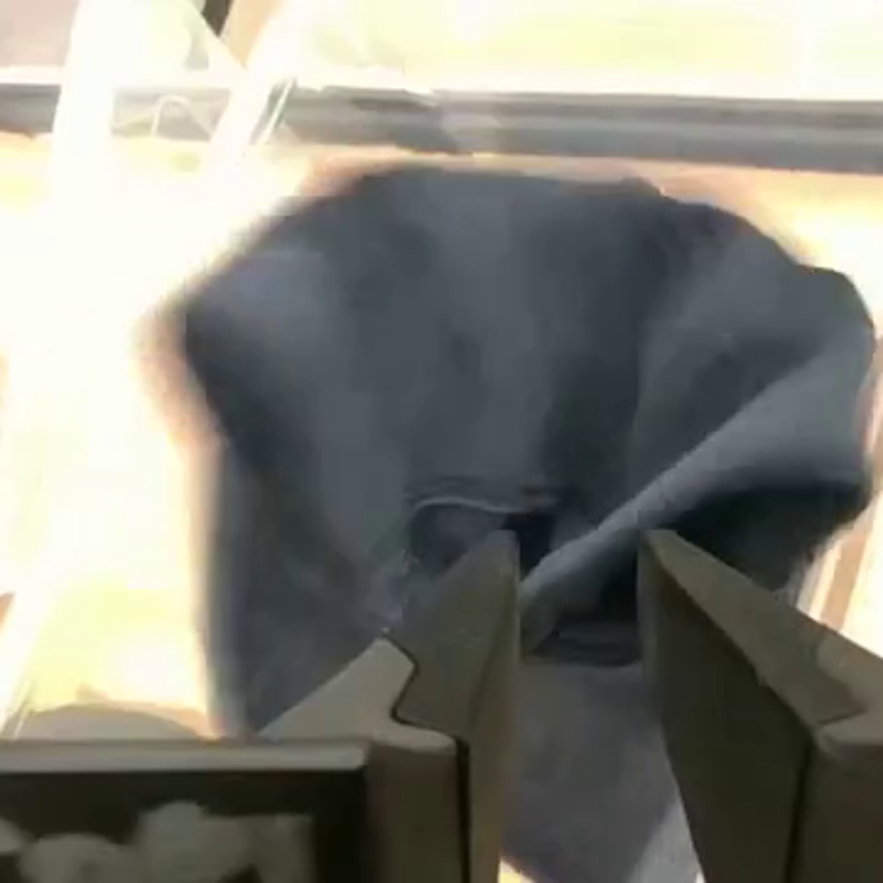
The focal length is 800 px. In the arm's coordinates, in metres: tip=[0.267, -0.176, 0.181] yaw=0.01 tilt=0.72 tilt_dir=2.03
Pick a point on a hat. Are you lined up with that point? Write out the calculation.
Hat: pixel (521, 420)
Going straight down, the gripper lands at: (737, 631)
Error right in the image ≈ -0.048 m
Error up in the image ≈ 0.056 m
Image right, in the arm's axes = (cos(yaw), sin(yaw)) = (cos(0.01), sin(0.01)) = (1.000, 0.010)
Image up, in the arm's axes = (-sin(yaw), cos(yaw)) = (-0.010, 1.000)
Move = error right * image right + error up * image up = -0.048 * (1.000, 0.010) + 0.056 * (-0.010, 1.000) = (-0.049, 0.056) m
Goal = tip + move = (0.267, -0.176) + (-0.049, 0.056) = (0.218, -0.120) m
Length of the move = sqrt((-0.049)^2 + 0.056^2) = 0.074 m
Lined up (within 0.02 m)? 0.074 >= 0.02, so no
